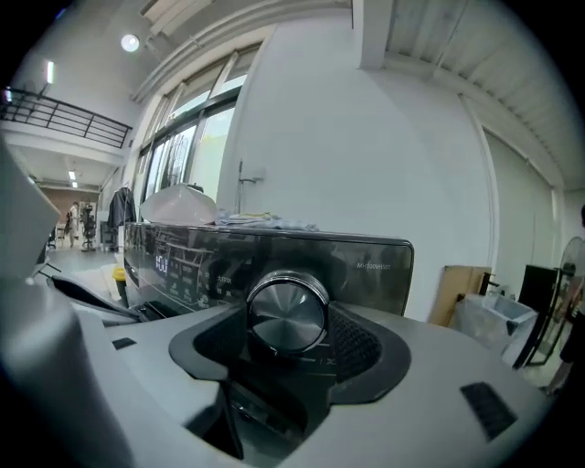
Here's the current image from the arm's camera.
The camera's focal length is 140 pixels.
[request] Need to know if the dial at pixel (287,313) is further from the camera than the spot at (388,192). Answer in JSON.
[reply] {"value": false}
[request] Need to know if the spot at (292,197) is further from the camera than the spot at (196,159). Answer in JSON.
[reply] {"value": false}
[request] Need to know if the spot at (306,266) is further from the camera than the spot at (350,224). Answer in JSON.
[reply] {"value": false}
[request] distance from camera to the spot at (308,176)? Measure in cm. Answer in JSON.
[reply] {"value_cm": 82.8}
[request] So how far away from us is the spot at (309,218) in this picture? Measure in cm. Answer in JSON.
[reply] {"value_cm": 83.6}
